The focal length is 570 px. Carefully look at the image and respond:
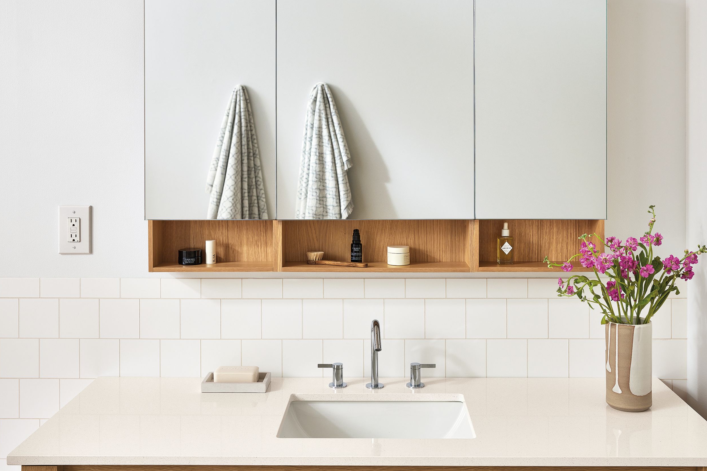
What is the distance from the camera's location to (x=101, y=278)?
1951 millimetres

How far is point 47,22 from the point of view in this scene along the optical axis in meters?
1.89

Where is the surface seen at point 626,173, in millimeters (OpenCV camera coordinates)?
(903, -205, 1841)

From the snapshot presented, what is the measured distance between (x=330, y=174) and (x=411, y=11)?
0.55 metres

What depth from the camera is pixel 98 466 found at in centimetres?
142

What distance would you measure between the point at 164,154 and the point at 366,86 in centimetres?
65

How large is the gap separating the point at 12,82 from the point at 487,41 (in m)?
1.55

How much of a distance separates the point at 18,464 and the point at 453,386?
1203 mm

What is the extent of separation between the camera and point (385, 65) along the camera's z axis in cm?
170

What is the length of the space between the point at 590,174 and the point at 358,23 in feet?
2.74

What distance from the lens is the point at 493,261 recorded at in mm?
1902

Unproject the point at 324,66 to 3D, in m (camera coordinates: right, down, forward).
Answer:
(-0.09, -0.51, 1.71)

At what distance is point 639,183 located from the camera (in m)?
1.84

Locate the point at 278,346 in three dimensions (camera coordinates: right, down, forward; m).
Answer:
(-0.25, 0.37, 1.95)

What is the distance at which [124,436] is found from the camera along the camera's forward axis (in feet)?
4.92

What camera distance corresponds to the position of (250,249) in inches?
76.3

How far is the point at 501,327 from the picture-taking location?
6.28 ft

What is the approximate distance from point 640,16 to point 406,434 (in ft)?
5.04
